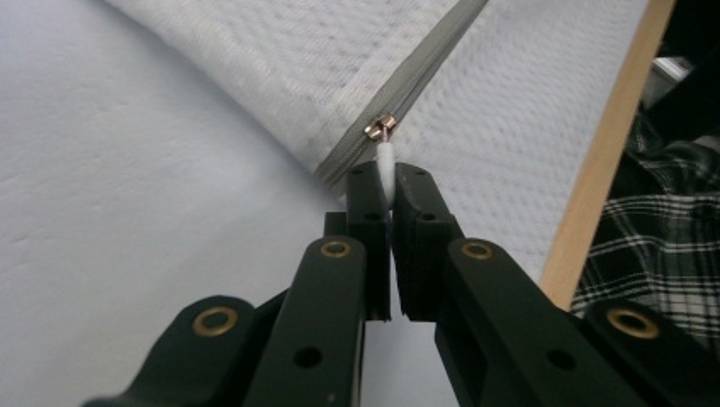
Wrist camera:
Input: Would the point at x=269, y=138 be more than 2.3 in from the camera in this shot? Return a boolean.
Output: True
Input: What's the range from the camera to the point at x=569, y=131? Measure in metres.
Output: About 0.186 m
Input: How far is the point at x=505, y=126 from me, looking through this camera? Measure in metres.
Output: About 0.173 m
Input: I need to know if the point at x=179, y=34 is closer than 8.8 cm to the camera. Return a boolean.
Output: False
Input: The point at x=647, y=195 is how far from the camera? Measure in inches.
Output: About 10.7 in
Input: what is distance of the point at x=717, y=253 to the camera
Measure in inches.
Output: About 9.7 in
